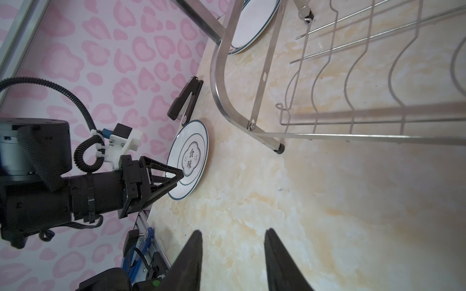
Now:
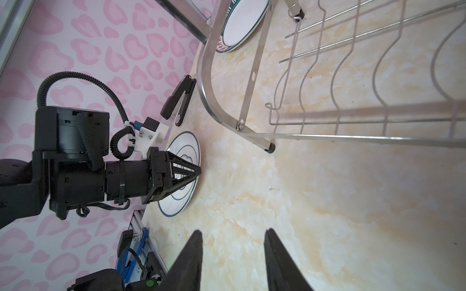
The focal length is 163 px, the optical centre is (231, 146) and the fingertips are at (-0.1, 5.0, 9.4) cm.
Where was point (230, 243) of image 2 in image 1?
[238, 244]
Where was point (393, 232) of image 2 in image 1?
[408, 234]
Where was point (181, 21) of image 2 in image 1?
[196, 22]
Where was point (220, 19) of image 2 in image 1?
[233, 19]
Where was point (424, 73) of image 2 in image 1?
[440, 74]
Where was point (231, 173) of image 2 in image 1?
[239, 173]
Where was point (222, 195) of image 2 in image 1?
[229, 195]
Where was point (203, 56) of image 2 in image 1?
[217, 56]
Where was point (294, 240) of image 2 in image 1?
[305, 241]
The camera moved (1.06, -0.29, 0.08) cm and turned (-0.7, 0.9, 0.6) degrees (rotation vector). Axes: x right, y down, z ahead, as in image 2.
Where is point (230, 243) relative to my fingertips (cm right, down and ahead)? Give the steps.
Same point in image 1: (238, 244)
Lens distortion: small
With the camera's turn undone = (238, 244) rotated by (0.7, -0.9, -0.6) degrees = (236, 241)
Parallax in x = 236 - 230 = 6 px, too small to triangulate
Depth ≈ 26.6 cm
Right of the camera ≈ -0.2 cm
Down from the camera ≈ 14.8 cm
Offset = (right, down, depth) - fingertips = (-0.2, 14.8, 26.6) - (-0.1, 5.0, 9.4) = (-0.1, 9.8, 17.2) cm
Would closing now pinch that exact spot? no
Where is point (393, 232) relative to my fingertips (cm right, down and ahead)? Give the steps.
Same point in image 1: (408, 234)
Lens distortion: small
With the camera's turn undone = (408, 234) rotated by (0.7, -0.9, -0.6) degrees = (402, 228)
Parallax in x = 402 - 393 = 9 px, too small to triangulate
Depth ≈ 14.5 cm
Right of the camera ≈ 14.5 cm
Down from the camera ≈ 7.2 cm
Offset = (right, down, depth) - fingertips = (14.5, 7.2, 14.5) - (-0.1, 5.0, 9.4) = (14.6, 2.2, 5.1) cm
Would closing now pinch that exact spot? no
